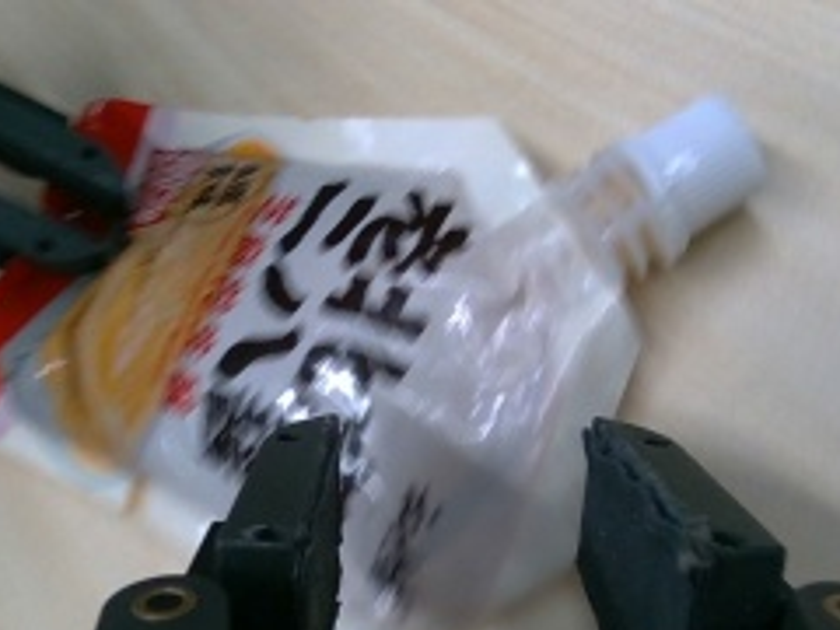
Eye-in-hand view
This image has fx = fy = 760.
how wide would u say the cap at <701, 162> is

Around 0.015 m.

distance from camera to the cap at <701, 162>?

Around 0.109 m.

